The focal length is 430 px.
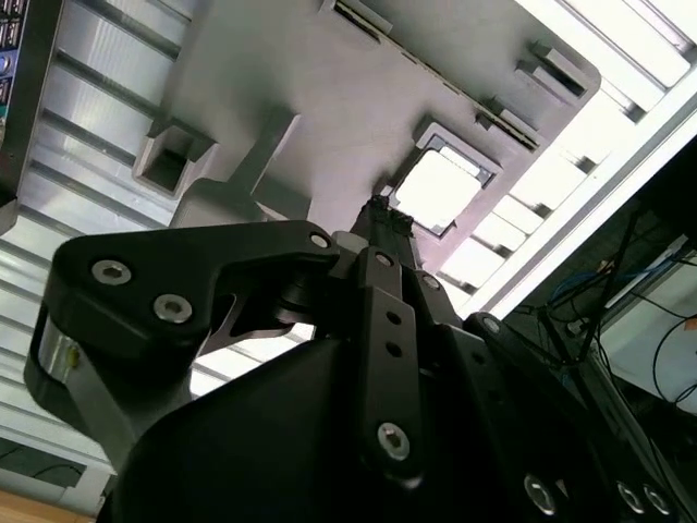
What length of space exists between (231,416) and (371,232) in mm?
95

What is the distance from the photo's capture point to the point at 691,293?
1172 millimetres

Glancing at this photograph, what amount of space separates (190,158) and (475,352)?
207 millimetres

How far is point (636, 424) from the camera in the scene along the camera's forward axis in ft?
3.533

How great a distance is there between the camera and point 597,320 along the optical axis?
1084 mm

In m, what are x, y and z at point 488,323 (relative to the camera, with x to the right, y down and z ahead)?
(0.039, 0.017, 0.118)

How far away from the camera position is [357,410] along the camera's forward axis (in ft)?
0.220

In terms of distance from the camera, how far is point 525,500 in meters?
0.062

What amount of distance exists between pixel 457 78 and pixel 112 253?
0.230 meters

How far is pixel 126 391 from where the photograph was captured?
2.71 inches

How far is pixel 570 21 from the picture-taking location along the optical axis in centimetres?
23.9

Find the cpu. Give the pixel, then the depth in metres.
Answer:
(436, 189), 0.273 metres

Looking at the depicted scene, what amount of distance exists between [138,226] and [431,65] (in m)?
0.231

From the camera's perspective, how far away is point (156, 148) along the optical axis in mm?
249

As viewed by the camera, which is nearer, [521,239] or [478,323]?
[478,323]

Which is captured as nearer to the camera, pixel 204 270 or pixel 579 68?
pixel 204 270

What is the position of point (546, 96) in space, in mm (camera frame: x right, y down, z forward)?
(119, -97, 255)

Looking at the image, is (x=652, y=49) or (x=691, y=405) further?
(x=691, y=405)
